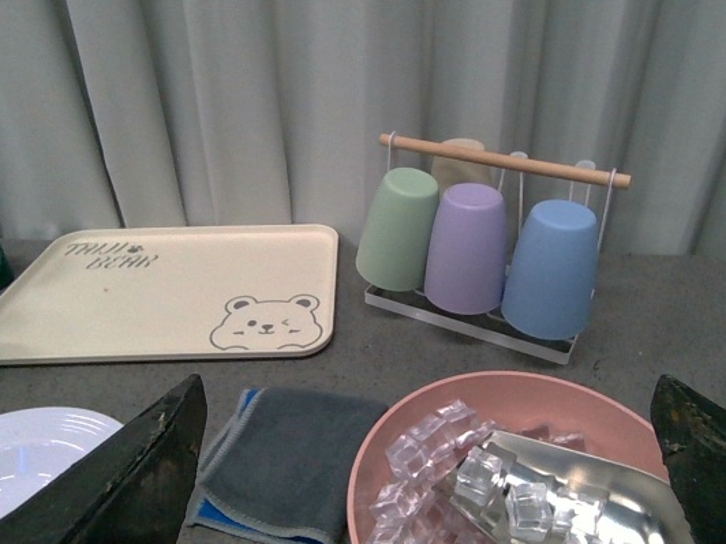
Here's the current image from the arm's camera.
What's the range from the camera to pixel (513, 265)?
19.0 in
Need depth of the cup rack located at (501, 158) from the camera.
21.1 in
Pixel (328, 363) and the cup rack located at (501, 158): distance?
10.5 in
